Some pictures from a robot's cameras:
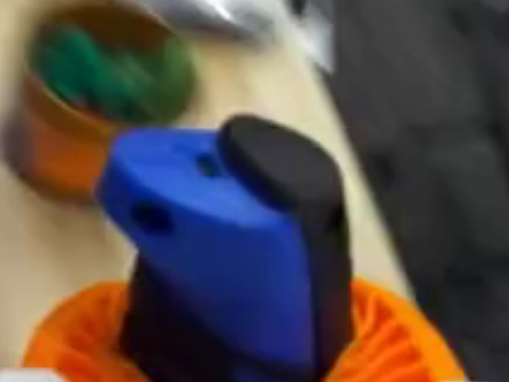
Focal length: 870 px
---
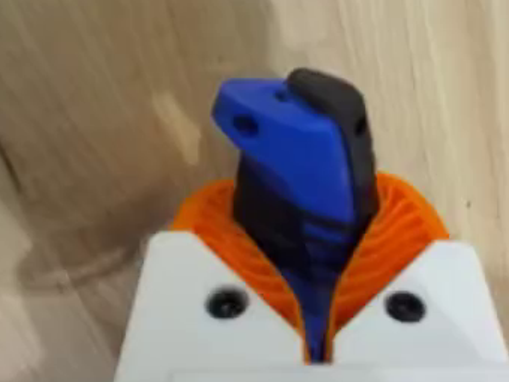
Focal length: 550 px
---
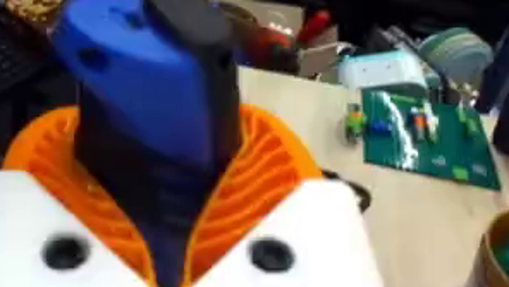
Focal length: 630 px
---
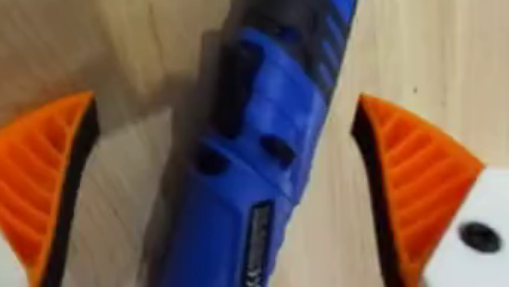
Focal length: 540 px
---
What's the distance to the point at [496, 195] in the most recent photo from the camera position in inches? Its depth is about 5.9 inches.
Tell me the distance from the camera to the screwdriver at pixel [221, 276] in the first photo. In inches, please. 6.2 inches or so.
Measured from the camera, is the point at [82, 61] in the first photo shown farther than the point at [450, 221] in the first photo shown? No
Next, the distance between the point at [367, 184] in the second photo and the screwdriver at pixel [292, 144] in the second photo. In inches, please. 1.1 inches
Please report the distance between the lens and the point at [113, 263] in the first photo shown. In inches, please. It's roughly 25.1 inches from the lens.
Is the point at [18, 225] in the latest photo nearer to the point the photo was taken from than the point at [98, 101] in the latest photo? Yes
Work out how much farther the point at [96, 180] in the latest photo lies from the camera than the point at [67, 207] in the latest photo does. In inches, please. The point at [96, 180] in the latest photo is farther by 1.9 inches.
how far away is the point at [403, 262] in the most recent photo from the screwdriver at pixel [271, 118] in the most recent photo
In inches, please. Roughly 3.3 inches in a straight line.
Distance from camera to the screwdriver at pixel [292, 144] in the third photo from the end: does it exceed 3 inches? Yes
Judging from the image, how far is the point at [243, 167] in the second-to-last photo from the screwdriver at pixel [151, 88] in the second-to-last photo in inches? It's about 1.3 inches.
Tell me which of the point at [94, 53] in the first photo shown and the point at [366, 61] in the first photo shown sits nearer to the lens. The point at [94, 53] in the first photo shown is nearer.
